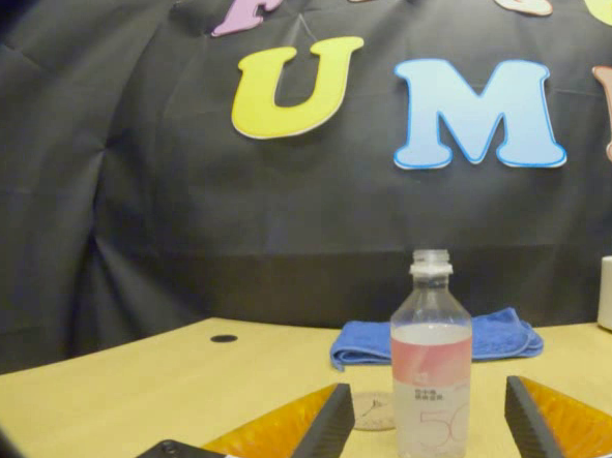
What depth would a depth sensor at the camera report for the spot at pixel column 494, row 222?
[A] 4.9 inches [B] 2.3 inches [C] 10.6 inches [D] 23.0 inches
D
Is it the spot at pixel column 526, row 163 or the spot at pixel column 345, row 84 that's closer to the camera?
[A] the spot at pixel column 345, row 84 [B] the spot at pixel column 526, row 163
B
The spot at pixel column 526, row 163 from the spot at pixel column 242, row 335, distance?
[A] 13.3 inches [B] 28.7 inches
B
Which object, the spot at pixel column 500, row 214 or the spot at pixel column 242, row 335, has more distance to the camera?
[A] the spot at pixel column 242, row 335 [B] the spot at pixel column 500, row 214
A
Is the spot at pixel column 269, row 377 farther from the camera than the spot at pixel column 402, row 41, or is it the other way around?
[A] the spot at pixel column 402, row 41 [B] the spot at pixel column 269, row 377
A
